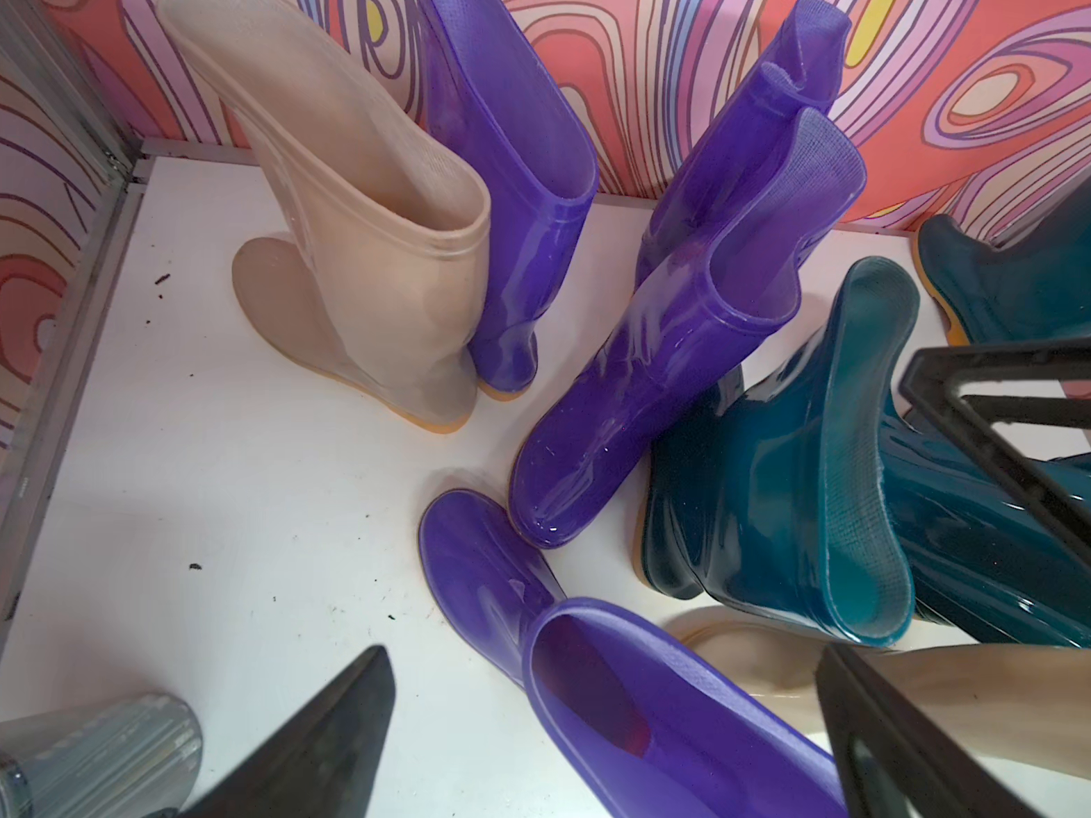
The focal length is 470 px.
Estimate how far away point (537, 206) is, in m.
0.215
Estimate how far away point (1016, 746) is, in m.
0.234
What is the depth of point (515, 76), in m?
0.227
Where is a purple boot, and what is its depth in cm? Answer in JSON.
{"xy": [720, 293], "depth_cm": 23.6}
